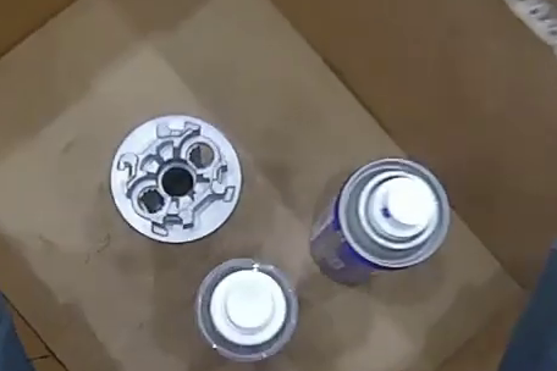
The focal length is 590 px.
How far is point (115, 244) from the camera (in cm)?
31.0
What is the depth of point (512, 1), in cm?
18.1
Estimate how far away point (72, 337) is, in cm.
30.4
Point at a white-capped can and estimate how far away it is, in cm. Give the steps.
Position in the image: (247, 306)
Endpoints: (196, 309), (297, 309)
Apparent size = 297 − 196 = 101 px
Physical size ≈ 3.9 cm
Distance from the camera = focal length × physical size / apparent size = 590 × 3.9 / 101 = 22.8 cm
